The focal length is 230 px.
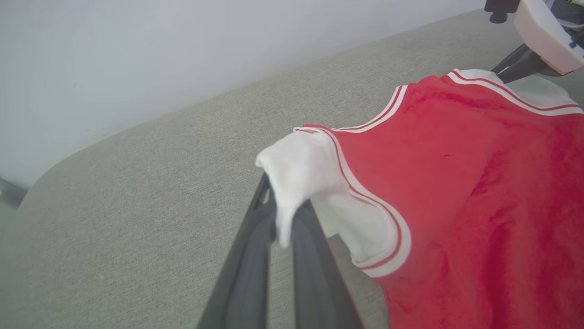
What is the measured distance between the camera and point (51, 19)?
36.3cm

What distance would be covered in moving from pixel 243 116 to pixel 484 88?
323 millimetres

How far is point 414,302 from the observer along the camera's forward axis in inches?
6.57

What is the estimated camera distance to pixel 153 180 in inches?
11.43

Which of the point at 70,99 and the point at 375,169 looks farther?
the point at 70,99

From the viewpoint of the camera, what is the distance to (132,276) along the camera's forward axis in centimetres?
22.1

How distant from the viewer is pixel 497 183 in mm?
197

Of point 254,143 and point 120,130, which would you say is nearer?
point 254,143

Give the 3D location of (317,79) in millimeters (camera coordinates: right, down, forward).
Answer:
(42, -143, 376)

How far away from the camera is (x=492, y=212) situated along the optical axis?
0.189m

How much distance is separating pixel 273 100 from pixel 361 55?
0.192 metres

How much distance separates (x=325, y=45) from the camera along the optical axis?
58.3 cm

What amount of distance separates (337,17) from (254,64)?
0.778 ft

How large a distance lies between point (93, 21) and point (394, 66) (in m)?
0.552

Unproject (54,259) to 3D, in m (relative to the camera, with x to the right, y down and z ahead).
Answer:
(-0.281, 0.113, 0.249)

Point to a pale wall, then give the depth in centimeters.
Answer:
(136, 54), 45.3 centimeters

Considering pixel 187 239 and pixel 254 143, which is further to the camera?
pixel 254 143

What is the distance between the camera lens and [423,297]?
0.540ft
